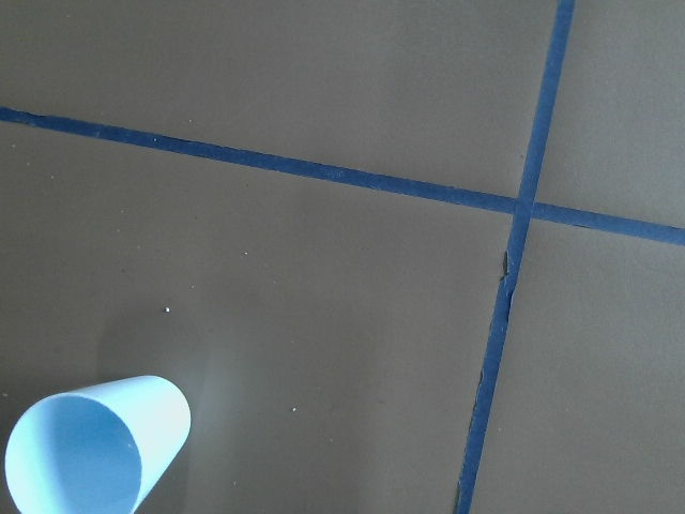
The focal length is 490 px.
Give the depth of point column 179, row 115 relative to the camera. In inches, please. -> 13.1
Find the distance between point column 663, row 61 and the camera. In inches, please. -> 11.9
How far would I have to move to get from point column 247, row 485 to point column 512, row 283 in a straight line in inches? -> 8.6
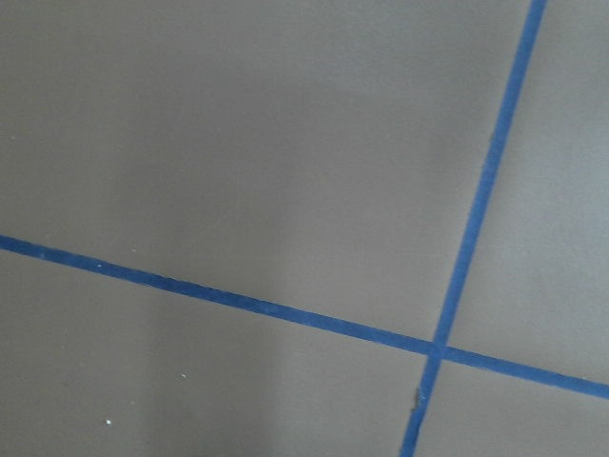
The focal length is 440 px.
Give the depth of point column 167, row 337 relative to the camera. In inches, please. -> 12.4
Find the distance between point column 225, row 217 and the camera. In inches, please. -> 12.1
How far would I have to move to get from point column 252, row 171 to point column 562, row 136 in a straight line in inches? -> 8.3
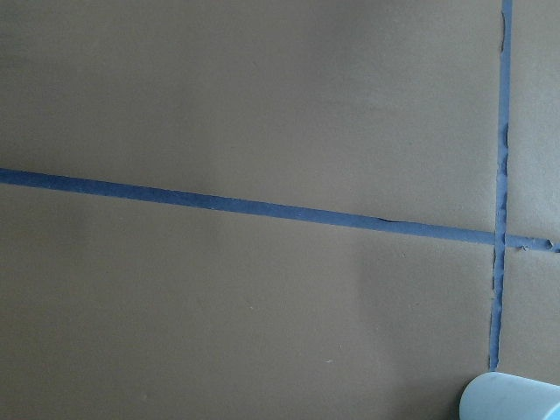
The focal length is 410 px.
Give the depth of point column 550, row 325 relative to the camera. In inches, please. -> 13.2
Find the distance between point column 37, row 87 and the camera. In inches, please. -> 10.8
How far would I have to move to get from point column 407, row 401 to point column 520, row 151 in a straight line in inches? -> 8.8
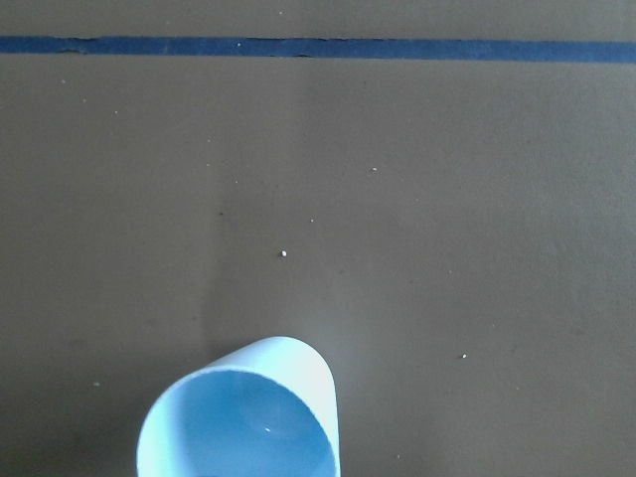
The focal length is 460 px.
Give the depth of point column 602, row 187 relative to the camera. In inches, please. -> 9.0
Find the distance between point column 508, row 139 and the camera. In inches, please. -> 9.1
How far would I have to move to get from point column 330, row 23 to point column 346, row 458 in a straight line in inches? -> 9.2
